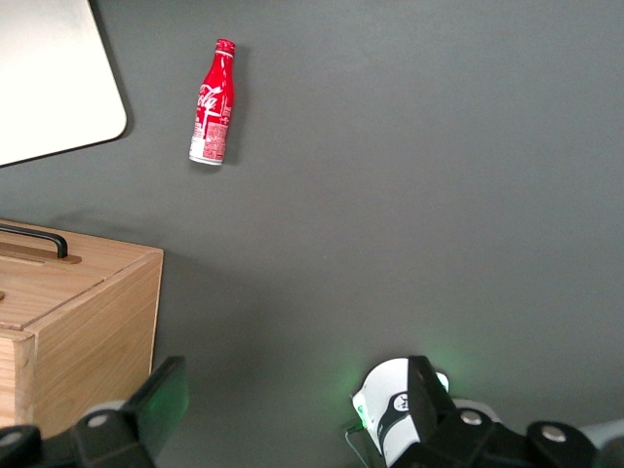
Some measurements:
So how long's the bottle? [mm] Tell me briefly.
Estimated 189mm.
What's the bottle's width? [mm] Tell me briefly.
Approximately 52mm.
